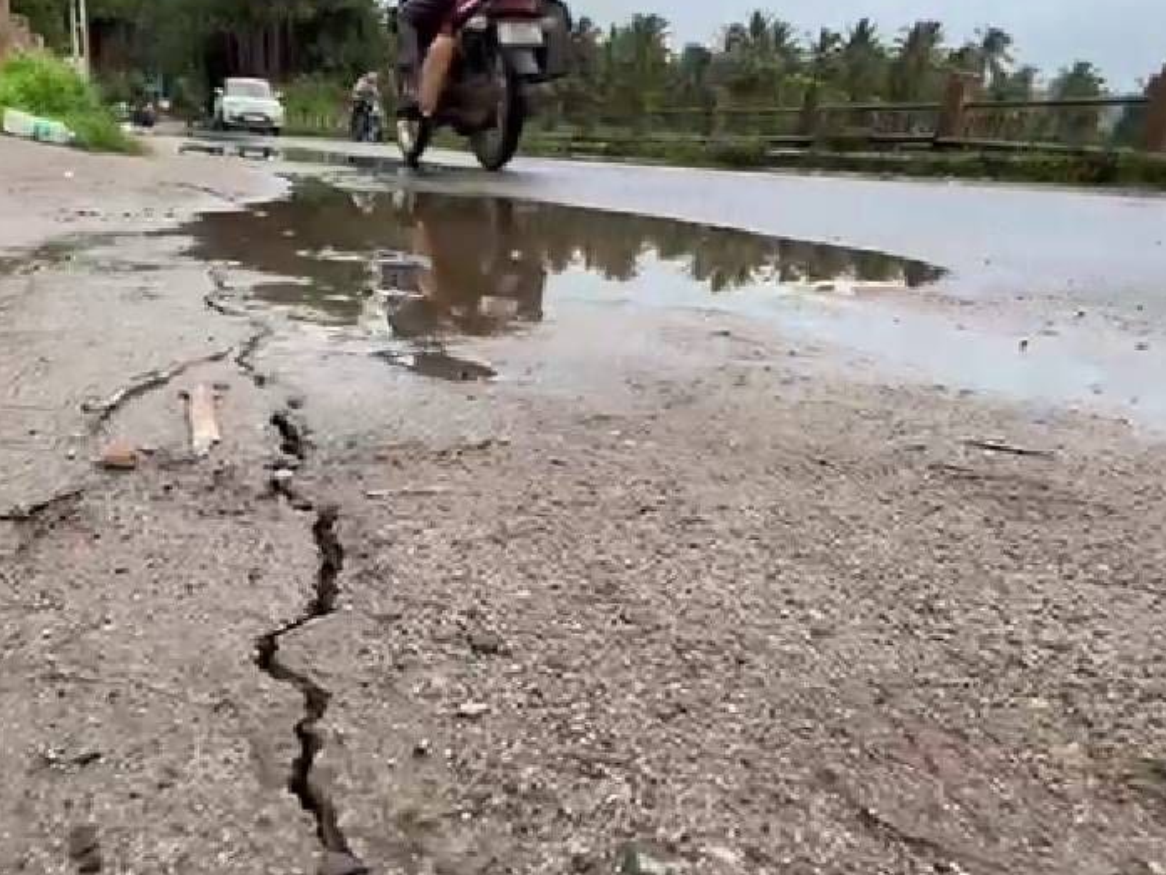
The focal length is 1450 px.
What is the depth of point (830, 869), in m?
0.92
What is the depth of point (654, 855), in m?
0.93
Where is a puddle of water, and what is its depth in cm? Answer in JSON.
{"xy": [503, 267], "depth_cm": 249.2}
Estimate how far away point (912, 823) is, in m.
0.95
